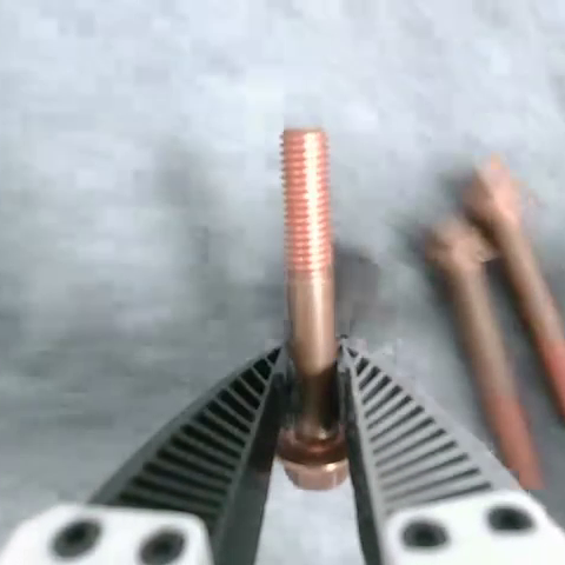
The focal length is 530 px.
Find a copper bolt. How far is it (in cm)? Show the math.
Position in the image: (307, 225)
Edges: (293, 129), (315, 489)
Apparent size = √((315 - 293)² + (489 - 129)²) = 361 px
Real size ≈ 7.9 cm
Distance = focal length · real size / apparent size = 530 · 7.9 / 361 = 11.6 cm
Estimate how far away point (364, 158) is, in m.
0.146
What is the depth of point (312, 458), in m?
0.118
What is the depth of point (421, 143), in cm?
14.6
